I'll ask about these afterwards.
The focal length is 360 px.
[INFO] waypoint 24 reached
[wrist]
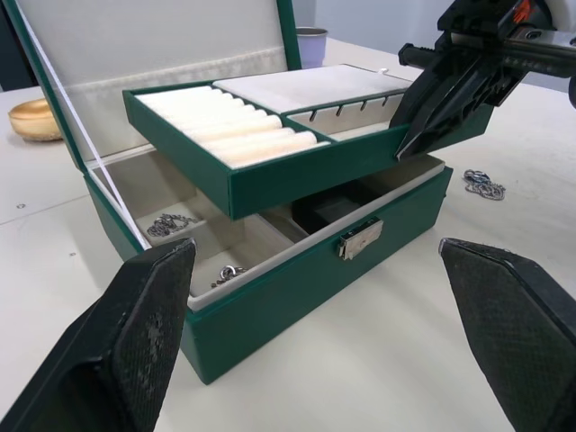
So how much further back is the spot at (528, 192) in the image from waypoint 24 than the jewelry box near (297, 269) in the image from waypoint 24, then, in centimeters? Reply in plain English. Depth difference is 16.7 cm.
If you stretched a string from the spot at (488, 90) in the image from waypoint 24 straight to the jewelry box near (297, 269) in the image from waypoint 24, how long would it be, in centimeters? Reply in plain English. Around 15.1 cm, point to point.
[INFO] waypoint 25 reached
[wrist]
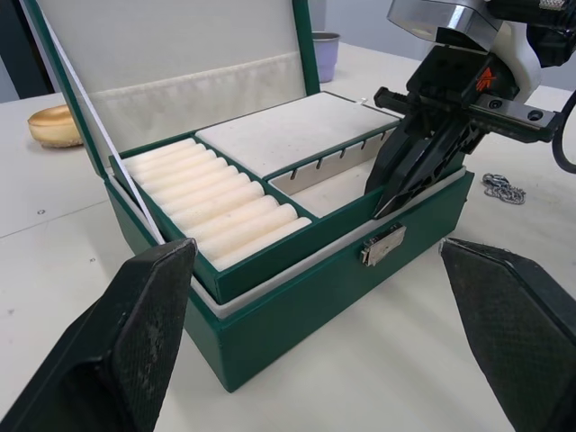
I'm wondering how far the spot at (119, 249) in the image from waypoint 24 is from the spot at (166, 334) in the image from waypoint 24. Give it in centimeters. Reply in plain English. It's about 21.3 cm.
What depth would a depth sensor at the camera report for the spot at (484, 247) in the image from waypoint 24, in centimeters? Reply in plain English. I'd say 8.4 cm.
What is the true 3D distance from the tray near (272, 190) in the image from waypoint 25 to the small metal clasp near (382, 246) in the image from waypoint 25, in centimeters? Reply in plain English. It's about 7.6 cm.
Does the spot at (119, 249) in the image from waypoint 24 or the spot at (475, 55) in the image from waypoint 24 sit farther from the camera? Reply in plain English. The spot at (119, 249) in the image from waypoint 24 sits farther back.
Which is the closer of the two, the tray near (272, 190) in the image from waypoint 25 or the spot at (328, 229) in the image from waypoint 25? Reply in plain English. The spot at (328, 229) in the image from waypoint 25, by the look of it.
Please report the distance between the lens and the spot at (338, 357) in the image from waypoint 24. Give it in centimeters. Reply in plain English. Depth: 21.7 cm.
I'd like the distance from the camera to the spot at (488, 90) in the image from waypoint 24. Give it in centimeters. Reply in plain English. Close to 20.6 cm.
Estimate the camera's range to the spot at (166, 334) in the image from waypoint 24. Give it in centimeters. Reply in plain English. Around 7.7 cm.
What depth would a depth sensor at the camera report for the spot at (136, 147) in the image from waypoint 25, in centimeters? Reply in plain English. Close to 29.2 cm.
